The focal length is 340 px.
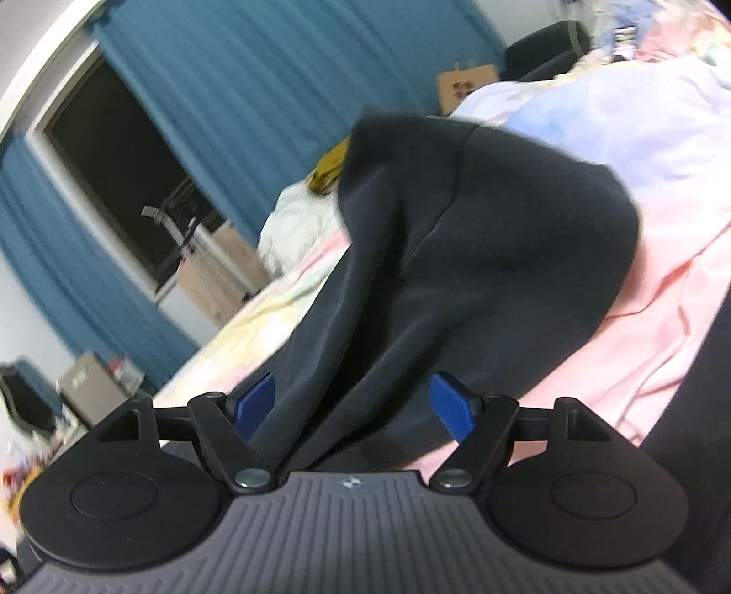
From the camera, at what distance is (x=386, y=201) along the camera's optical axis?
25.0 cm

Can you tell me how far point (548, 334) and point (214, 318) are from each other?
1.755 metres

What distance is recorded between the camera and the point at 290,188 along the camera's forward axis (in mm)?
1546

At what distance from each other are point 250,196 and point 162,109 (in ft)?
2.278

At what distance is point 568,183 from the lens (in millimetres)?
169

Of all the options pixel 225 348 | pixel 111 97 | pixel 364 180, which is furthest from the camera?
pixel 111 97

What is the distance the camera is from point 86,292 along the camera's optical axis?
61.39 inches

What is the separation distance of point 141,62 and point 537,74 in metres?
1.850

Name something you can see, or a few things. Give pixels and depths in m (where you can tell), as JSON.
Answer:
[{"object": "tripod", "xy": [174, 215], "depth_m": 1.377}, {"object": "dark window", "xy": [114, 183]}, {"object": "bed", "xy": [663, 114]}, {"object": "curtains", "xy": [274, 69], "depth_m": 1.364}, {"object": "dark garment", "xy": [457, 256], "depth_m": 0.228}]

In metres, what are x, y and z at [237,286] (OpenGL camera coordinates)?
(-0.585, 0.042, -1.627)

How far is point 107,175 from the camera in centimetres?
151.6

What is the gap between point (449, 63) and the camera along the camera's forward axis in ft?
4.723

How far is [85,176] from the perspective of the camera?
4.866ft

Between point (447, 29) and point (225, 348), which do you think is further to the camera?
point (447, 29)

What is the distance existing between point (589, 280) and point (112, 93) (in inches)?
89.17

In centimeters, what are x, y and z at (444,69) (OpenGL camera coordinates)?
(46.9, 117.9, -145.0)

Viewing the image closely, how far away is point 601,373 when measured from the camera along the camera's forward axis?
0.501 ft

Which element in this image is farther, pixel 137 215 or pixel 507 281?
pixel 137 215
